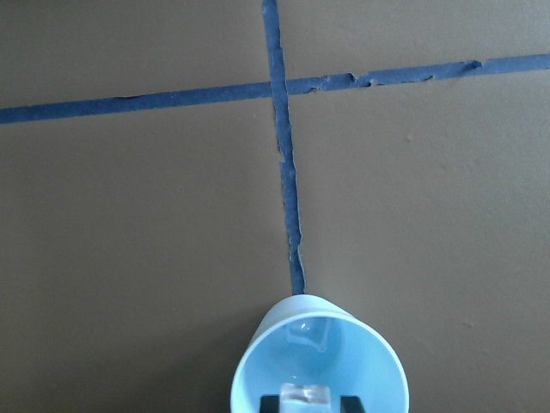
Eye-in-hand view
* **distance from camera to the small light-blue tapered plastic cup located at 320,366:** 25.0 centimeters
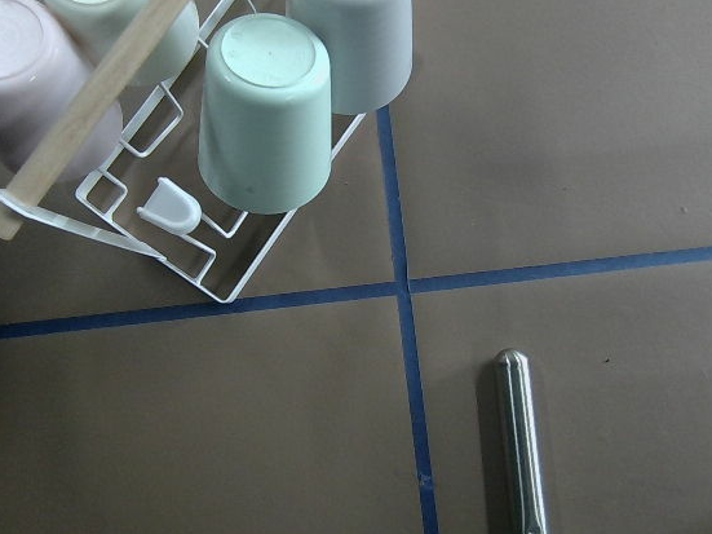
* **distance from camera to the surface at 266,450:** 41.2 centimeters
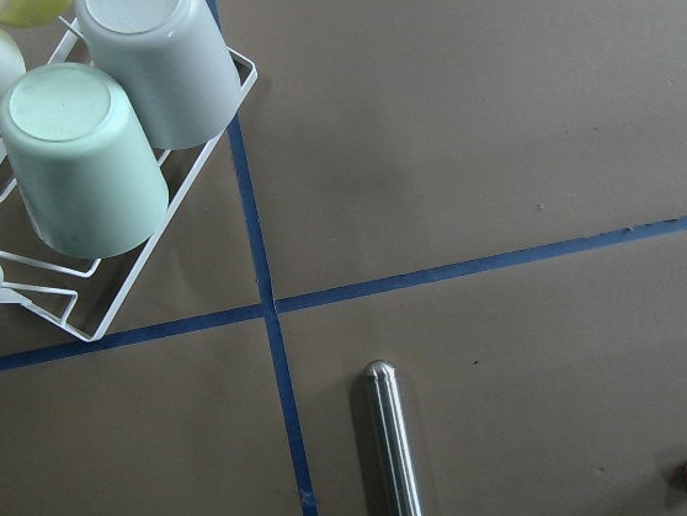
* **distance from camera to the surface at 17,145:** 24.7 centimeters
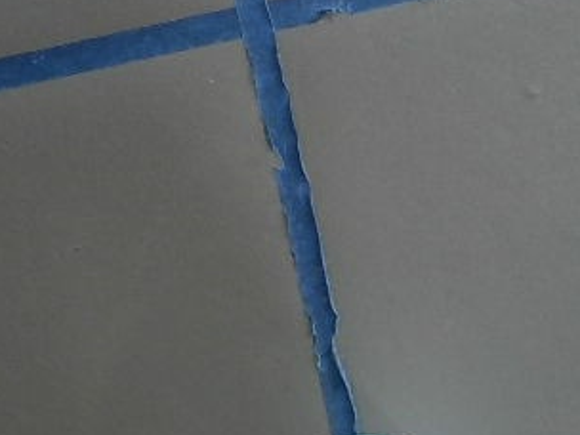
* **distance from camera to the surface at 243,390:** 27.2 centimeters
